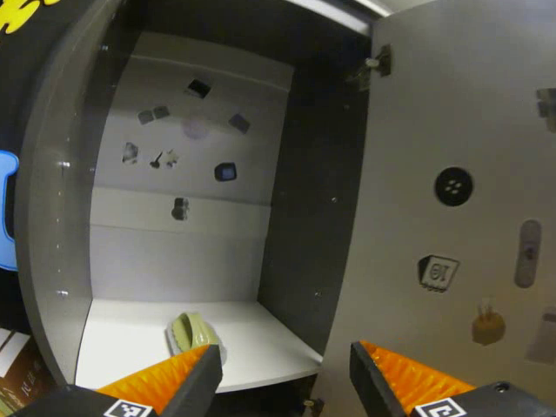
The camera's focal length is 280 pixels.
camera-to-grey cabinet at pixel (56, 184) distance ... 22 centimetres
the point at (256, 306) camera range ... 55 centimetres
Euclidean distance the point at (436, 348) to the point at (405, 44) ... 41 centimetres
